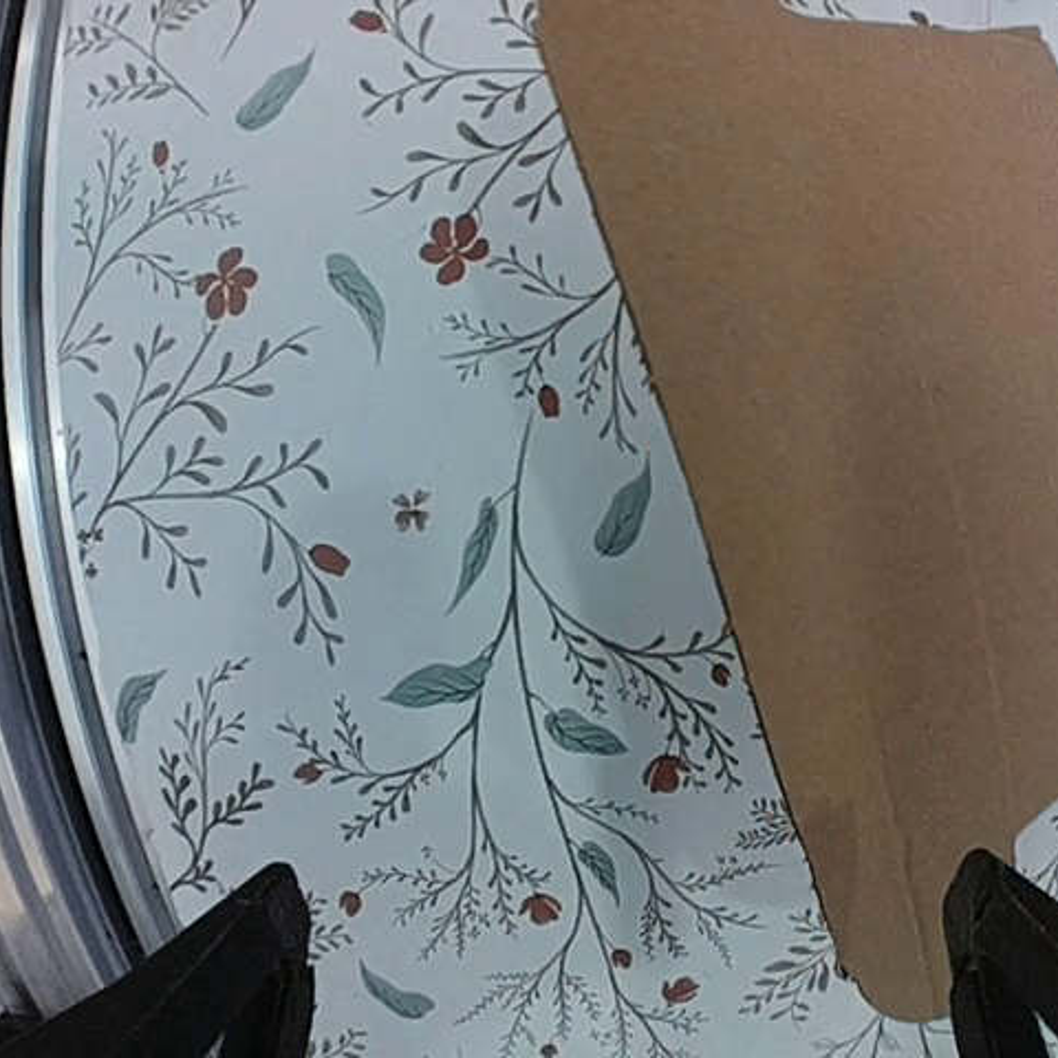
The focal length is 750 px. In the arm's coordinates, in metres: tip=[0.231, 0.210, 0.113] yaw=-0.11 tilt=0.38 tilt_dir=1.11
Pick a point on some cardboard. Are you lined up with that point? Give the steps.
Cardboard: at (862, 225)
Going straight down, the gripper lands at: (570, 692)
Gap right in the image ≈ 0.047 m
Gap up in the image ≈ 0.102 m
Image right, in the arm's axes = (cos(yaw), sin(yaw)) = (cos(-0.11), sin(-0.11)) = (0.994, -0.110)
Image up, in the arm's axes = (-sin(yaw), cos(yaw)) = (0.110, 0.994)
Move = gap right * image right + gap up * image up = 0.047 * (0.994, -0.110) + 0.102 * (0.110, 0.994) = (0.058, 0.096) m
Target = tip + move = (0.231, 0.210) + (0.058, 0.096) = (0.289, 0.306) m
Length of the move = sqrt(0.058^2 + 0.096^2) = 0.112 m
Lined up (within 0.02 m)? 0.112 >= 0.02, so no
